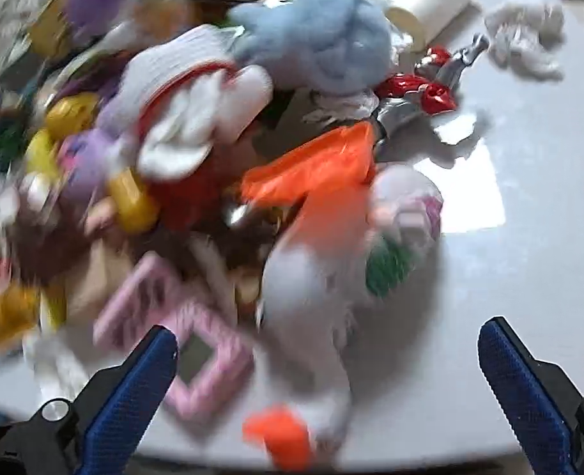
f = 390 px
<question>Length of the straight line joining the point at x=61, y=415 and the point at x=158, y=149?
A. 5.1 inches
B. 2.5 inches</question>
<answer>A.</answer>
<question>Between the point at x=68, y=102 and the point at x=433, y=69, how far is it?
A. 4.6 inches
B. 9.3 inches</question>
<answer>B.</answer>
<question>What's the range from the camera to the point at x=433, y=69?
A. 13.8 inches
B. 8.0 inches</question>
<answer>B.</answer>
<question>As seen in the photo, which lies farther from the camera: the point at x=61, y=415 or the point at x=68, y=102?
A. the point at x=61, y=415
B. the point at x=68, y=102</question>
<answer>B.</answer>
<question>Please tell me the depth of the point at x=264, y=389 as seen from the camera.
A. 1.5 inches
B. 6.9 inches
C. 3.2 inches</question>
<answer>B.</answer>
